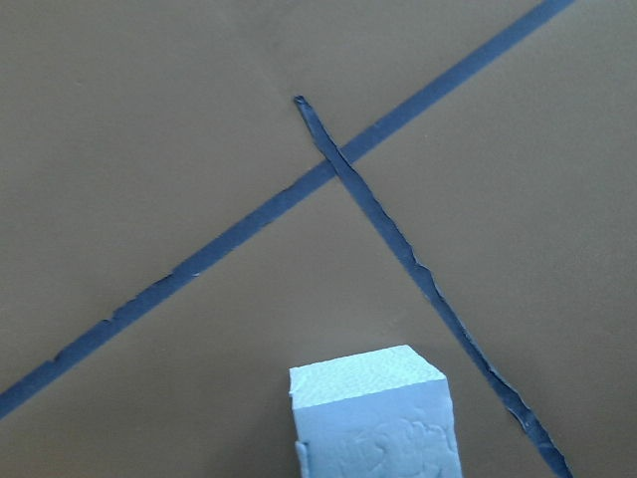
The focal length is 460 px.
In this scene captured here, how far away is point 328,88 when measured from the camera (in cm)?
23.0

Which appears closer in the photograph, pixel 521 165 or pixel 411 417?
pixel 411 417

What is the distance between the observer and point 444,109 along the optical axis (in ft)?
0.763

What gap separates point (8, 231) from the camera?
0.218 metres

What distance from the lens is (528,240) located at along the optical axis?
0.234 meters

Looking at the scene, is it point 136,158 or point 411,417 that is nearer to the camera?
point 411,417

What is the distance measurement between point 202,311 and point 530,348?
0.537 feet

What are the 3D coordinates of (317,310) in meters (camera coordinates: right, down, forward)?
(-0.001, 0.034, 0.227)

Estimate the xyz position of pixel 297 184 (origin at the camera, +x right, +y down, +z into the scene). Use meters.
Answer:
(-0.011, -0.028, 0.227)

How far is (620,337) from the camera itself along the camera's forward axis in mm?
236

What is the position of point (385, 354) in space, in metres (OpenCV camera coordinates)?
(0.031, 0.053, 0.218)

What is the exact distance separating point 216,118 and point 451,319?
0.499 ft

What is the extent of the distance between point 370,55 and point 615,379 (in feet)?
0.678

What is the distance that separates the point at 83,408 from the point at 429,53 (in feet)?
0.795

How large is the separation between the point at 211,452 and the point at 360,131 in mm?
172

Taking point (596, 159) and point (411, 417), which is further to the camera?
point (596, 159)

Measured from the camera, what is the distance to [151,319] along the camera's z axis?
8.72 inches

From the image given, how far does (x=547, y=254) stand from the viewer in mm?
235

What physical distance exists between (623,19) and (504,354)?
187mm

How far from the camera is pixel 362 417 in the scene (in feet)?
0.550

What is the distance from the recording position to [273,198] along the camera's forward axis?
226 mm
